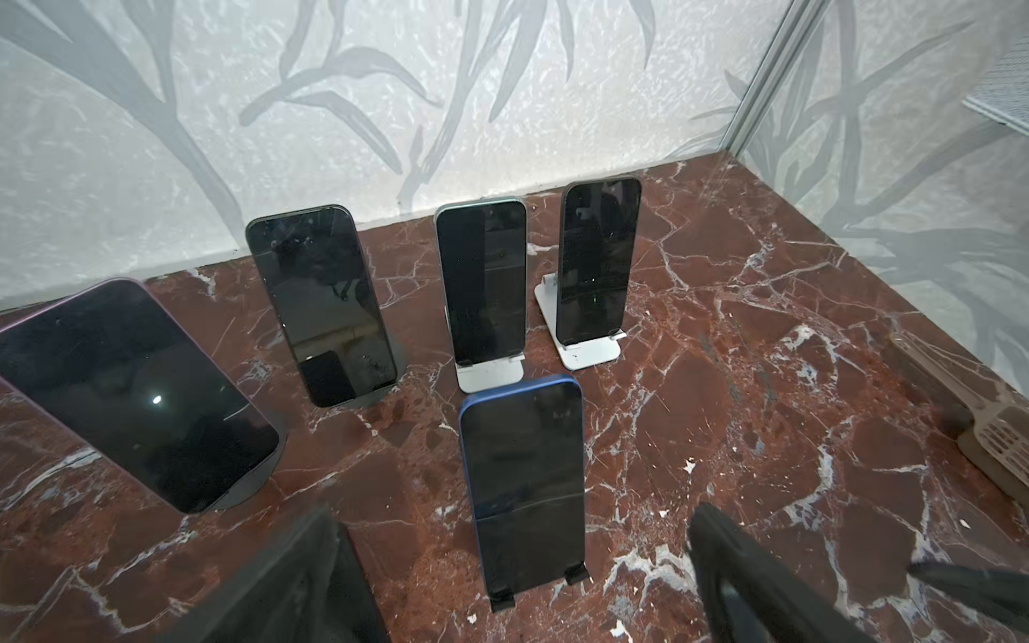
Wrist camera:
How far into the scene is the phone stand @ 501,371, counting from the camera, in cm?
About 36.6 centimeters
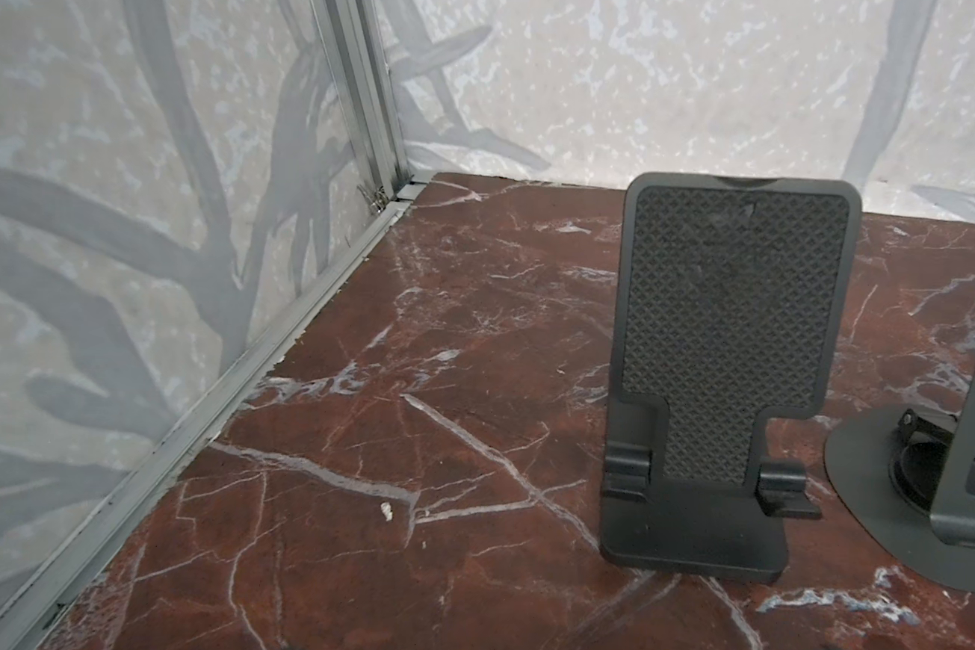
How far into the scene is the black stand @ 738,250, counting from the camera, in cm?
About 15.1 centimeters
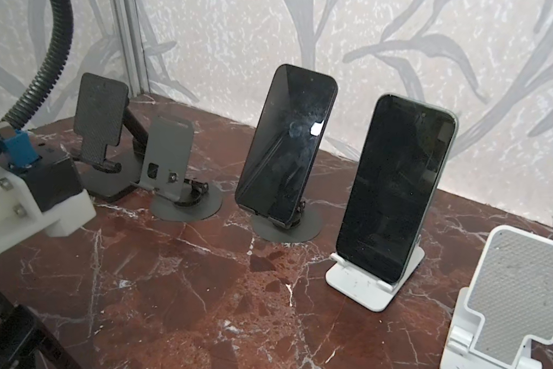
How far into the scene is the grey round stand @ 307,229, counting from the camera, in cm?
About 42.9 centimeters
